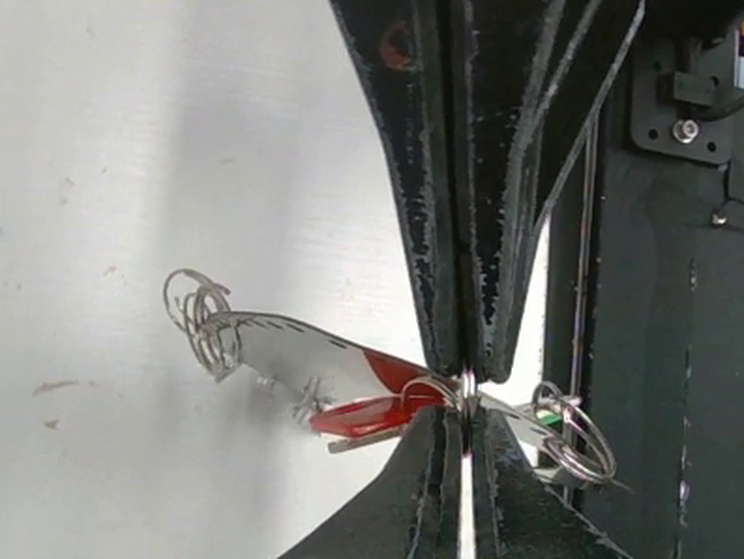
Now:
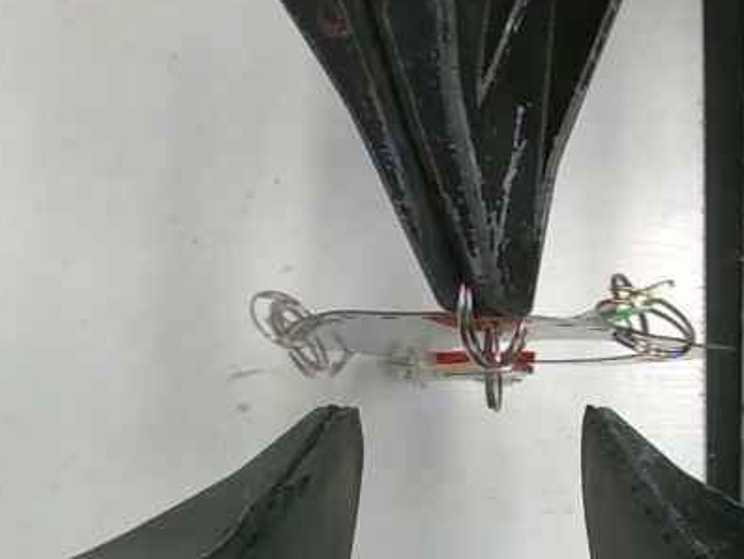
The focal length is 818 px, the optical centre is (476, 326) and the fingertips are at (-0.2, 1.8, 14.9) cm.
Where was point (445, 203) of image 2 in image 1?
[472, 266]
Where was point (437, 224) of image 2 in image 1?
[456, 285]
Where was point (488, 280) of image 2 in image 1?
[495, 348]
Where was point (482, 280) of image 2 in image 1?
[489, 348]
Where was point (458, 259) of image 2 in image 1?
[465, 323]
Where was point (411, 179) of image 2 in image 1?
[441, 235]
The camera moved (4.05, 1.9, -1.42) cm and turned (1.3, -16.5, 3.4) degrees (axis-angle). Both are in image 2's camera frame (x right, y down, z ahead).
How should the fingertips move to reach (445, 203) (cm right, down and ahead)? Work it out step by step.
Same point in image 1: (472, 266)
Lens distortion: small
Without the rotation = (472, 266) rotated by (-1.3, 16.5, -3.4) degrees = (710, 276)
Disparity in x = 710 - 445 = 265 px
Pixels from centre = 710 - 476 = 234 px
Depth = (focal length * move right - pixels from centre * move ahead) / disparity = (818 * 4.05 - 234 * (-1.42)) / 265 = (3312.9 - (-332.28)) / 265 = 3645.18 / 265 = 13.8 cm
Right of the camera = (x - centre x) * depth / focal length = (445 - 476) * 13.8 / 818 = -0.5 cm
Down from the camera = (y - centre y) * depth / focal length = (203 - 326) * 13.8 / 818 = -2.1 cm
Offset = (right, down, depth) - fingertips = (-0.5, -2.1, 13.8) - (-0.2, 1.8, 14.9) = (-0.3, -3.9, -1.1) cm
Between the fingers? no
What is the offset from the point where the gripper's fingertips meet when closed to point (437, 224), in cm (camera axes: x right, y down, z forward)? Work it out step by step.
Same point in image 1: (456, 285)
Lens distortion: small
Without the rotation = (456, 285) rotated by (-1.3, 16.5, -3.4) degrees = (695, 297)
Disparity in x = 695 - 437 = 258 px
Pixels from centre = 695 - 476 = 219 px
Depth = (focal length * move right - pixels from centre * move ahead) / disparity = (818 * 4.05 - 219 * (-1.42)) / 258 = (3312.9 - (-310.98)) / 258 = 3623.88 / 258 = 14.0 cm
Right of the camera = (x - centre x) * depth / focal length = (437 - 476) * 14.0 / 818 = -0.7 cm
Down from the camera = (y - centre y) * depth / focal length = (224 - 326) * 14.0 / 818 = -1.7 cm
Offset = (right, down, depth) - fingertips = (-0.7, -1.7, 14.0) - (-0.2, 1.8, 14.9) = (-0.5, -3.5, -0.9) cm
Between the fingers? no
